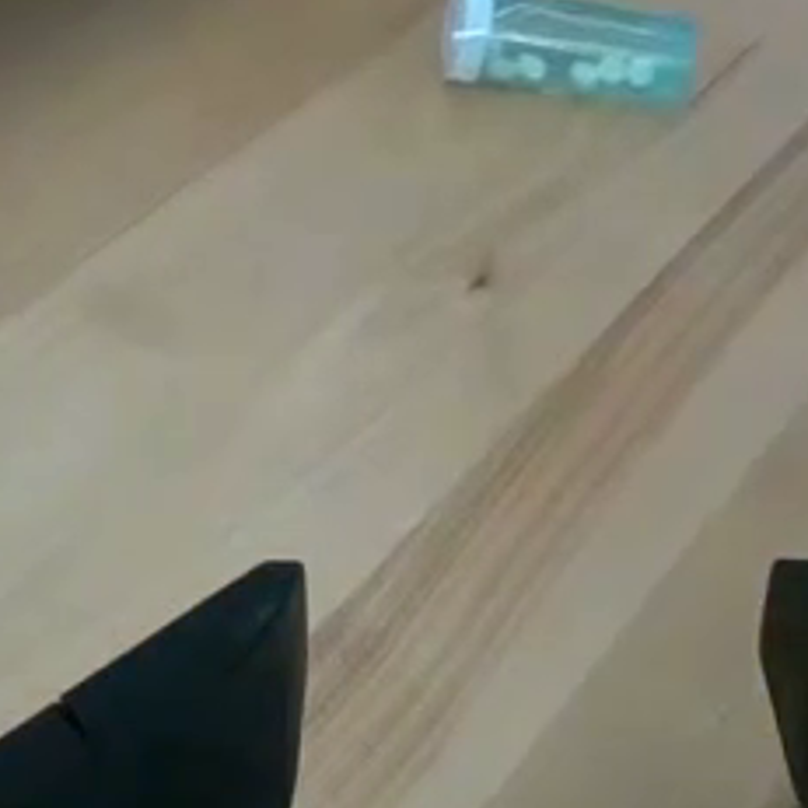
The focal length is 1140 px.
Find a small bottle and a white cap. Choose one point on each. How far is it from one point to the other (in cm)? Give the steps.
Small bottle: at (536, 43), depth ≈ 29.0 cm
White cap: at (466, 29), depth ≈ 28.2 cm
Offset across the image ≈ 1.8 cm
Depth offset = 29.0 - 28.2 = 0.8 cm
Total distance = √(offset across the image² + depth offset²) = √(1.8² + 0.8²) = 2.0 cm
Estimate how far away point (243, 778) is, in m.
0.084
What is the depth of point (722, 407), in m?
0.270
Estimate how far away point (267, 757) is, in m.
0.091
